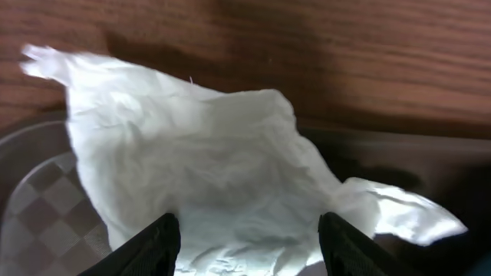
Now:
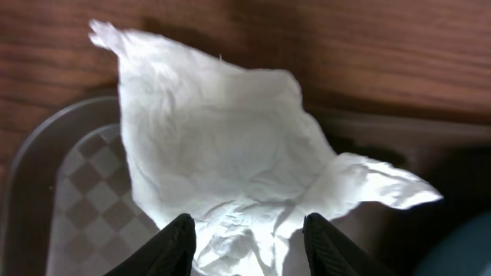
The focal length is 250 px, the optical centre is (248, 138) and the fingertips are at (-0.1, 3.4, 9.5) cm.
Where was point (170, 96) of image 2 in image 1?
[134, 129]
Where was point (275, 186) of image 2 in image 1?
[272, 225]
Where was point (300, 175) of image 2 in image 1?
[300, 210]
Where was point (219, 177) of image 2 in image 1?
[202, 219]
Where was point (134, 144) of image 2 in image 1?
[95, 189]
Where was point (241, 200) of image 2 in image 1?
[232, 244]
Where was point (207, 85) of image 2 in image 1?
[179, 113]
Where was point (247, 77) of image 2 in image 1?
[227, 100]
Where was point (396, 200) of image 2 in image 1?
[413, 232]
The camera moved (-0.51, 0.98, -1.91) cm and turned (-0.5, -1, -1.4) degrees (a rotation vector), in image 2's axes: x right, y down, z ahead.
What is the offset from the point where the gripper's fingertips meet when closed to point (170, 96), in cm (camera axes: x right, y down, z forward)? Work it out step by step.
Match in image 1: (134, 129)
Lens distortion: small
Without the rotation = (134, 129) rotated by (0.5, 1, 1.4) degrees = (139, 124)
Parallax in x = 139 − 170 = -31 px
Pixels from centre = 139 − 248 = -109 px
Depth = (focal length × move right − pixels from centre × move ahead) / parallax = (250 × (-0.51) − (-109) × (-1.91)) / (-31) = (-127.5 − 208.19) / (-31) = -335.69 / (-31) = 10.8 cm
Right of the camera = (x − centre x) × depth / focal length = (170 − 248) × 10.8 / 250 = -3.4 cm
Down from the camera = (y − centre y) × depth / focal length = (96 − 138) × 10.8 / 250 = -1.8 cm
From the fingertips = (right, down, depth) − fingertips = (-3.4, -1.8, 10.8) − (-0.1, 3.4, 9.5) = (-3.3, -5.2, 1.3) cm
Between the fingers? no
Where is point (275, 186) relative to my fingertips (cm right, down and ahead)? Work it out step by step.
Match in image 1: (272, 225)
Lens distortion: small
Without the rotation = (272, 225) rotated by (0.5, 1, 1.4) degrees = (274, 223)
Parallax in y = 223 − 186 = 37 px
Pixels from centre = 223 − 138 = 85 px
Depth = (focal length × move down − pixels from centre × move ahead) / parallax = (250 × 0.98 − 85 × (-1.91)) / 37 = (245 − (-162.35)) / 37 = 407.35 / 37 = 11.0 cm
Right of the camera = (x − centre x) × depth / focal length = (275 − 248) × 11.0 / 250 = 1.2 cm
Down from the camera = (y − centre y) × depth / focal length = (186 − 138) × 11.0 / 250 = 2.1 cm
From the fingertips = (right, down, depth) − fingertips = (1.2, 2.1, 11.0) − (-0.1, 3.4, 9.5) = (1.3, -1.3, 1.5) cm
Between the fingers? no
